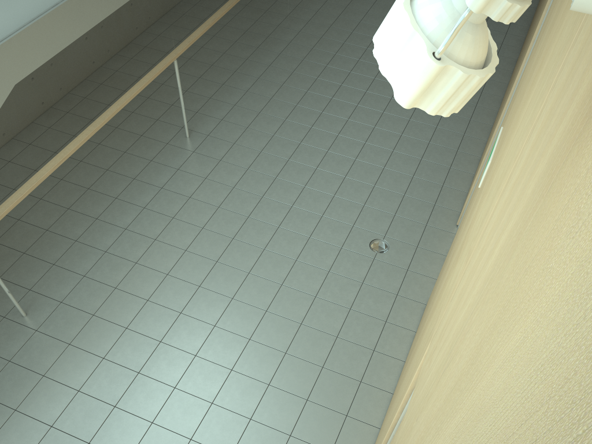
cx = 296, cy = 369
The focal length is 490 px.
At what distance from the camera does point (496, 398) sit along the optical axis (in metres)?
0.39

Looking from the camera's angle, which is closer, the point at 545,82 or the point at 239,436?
the point at 545,82

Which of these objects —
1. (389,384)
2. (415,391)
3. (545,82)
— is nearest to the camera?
(545,82)

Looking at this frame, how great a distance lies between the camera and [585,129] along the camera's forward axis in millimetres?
451

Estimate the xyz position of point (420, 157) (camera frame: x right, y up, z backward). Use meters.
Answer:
(1.36, 2.30, -5.34)

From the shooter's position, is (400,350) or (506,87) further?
(506,87)

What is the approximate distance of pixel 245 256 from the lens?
4.50 meters

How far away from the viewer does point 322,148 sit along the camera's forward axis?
5370mm

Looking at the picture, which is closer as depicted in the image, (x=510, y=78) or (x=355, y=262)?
(x=355, y=262)

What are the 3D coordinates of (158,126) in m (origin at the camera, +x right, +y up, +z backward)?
(-1.53, 2.69, -5.47)

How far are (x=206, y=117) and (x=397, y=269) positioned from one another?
298 centimetres

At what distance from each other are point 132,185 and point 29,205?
993mm

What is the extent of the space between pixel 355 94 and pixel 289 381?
408 cm

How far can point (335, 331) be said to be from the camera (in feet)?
13.5

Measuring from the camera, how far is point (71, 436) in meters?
3.54

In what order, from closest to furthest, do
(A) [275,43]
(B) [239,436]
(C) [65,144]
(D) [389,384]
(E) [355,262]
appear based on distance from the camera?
(B) [239,436] < (D) [389,384] < (E) [355,262] < (C) [65,144] < (A) [275,43]

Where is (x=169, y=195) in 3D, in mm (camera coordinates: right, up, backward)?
(-1259, 1733, -4896)

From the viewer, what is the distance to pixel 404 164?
5.27 meters

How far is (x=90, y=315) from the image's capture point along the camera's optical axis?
13.5 feet

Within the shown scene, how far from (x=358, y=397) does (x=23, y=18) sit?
3.47m

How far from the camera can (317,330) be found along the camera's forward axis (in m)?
4.10

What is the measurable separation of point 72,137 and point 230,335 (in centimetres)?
319

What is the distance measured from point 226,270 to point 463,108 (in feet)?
12.2
